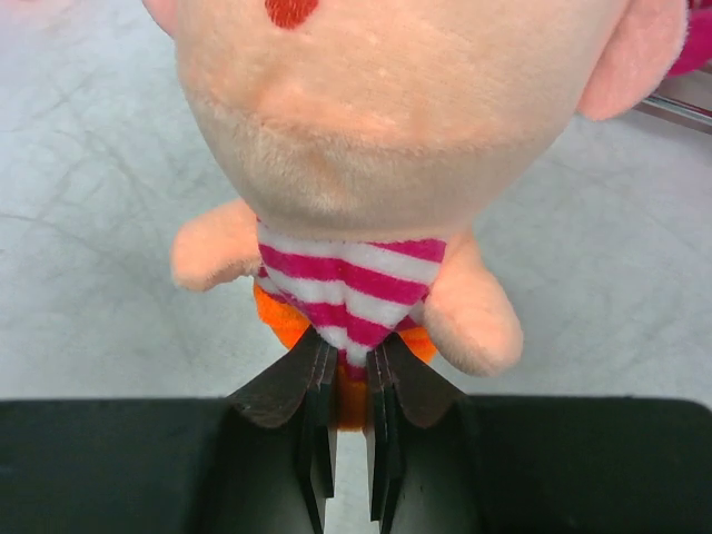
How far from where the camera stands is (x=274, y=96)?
78 millimetres

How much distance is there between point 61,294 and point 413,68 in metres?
0.39

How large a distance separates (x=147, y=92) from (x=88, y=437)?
1.484 ft

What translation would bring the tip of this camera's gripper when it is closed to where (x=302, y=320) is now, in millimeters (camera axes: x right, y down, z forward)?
(-14, -1, -9)

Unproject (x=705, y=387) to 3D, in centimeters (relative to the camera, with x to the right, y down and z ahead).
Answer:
(25.0, 8.7, 30.7)

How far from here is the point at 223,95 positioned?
81 mm

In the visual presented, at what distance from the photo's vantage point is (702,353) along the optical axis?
0.31 metres

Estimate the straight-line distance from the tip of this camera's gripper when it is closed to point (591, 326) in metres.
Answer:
0.25

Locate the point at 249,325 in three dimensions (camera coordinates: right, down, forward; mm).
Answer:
(-81, 47, 343)

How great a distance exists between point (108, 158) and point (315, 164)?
38.6 centimetres

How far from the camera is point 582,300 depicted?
330mm

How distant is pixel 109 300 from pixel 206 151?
5.93 inches

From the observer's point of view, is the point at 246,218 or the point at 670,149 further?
the point at 670,149

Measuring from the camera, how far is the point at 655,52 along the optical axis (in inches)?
3.71

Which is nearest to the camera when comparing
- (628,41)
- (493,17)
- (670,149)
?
(493,17)

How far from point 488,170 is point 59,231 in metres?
0.41

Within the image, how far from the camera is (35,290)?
1.193ft

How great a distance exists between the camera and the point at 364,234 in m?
0.10

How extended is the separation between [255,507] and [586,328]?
0.33m

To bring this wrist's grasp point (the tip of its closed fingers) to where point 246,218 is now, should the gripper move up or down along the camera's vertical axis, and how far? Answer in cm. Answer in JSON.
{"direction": "up", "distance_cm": 3.3}

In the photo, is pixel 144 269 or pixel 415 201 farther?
pixel 144 269

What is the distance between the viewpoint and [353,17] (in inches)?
2.78

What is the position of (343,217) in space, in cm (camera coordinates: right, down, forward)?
(-0.2, -1.0, 9.1)

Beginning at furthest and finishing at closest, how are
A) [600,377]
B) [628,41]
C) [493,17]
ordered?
1. [600,377]
2. [628,41]
3. [493,17]

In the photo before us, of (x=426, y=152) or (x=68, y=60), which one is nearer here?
(x=426, y=152)

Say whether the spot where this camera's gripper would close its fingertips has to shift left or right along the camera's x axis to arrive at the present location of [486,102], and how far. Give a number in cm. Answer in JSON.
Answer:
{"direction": "right", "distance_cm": 2.7}

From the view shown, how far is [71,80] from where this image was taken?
42.0 centimetres
